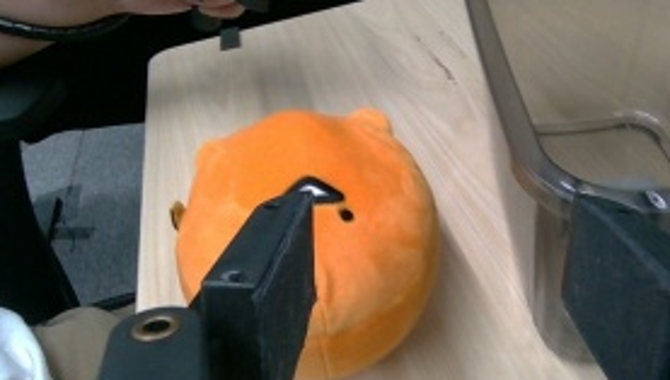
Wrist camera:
Question: Camera-to-orange plush toy located at (330, 221) range? Roughly is fine. Tell me briefly.
Answer: It's roughly 0.21 m from the lens.

Question: Camera-to-pixel (354, 197) range? Roughly is fine. Tell me briefly.
Answer: It's roughly 0.22 m from the lens.

Question: Camera-to-pixel (114, 257) range? Roughly is fine. Tell me briefly.
Answer: It's roughly 1.35 m from the lens.

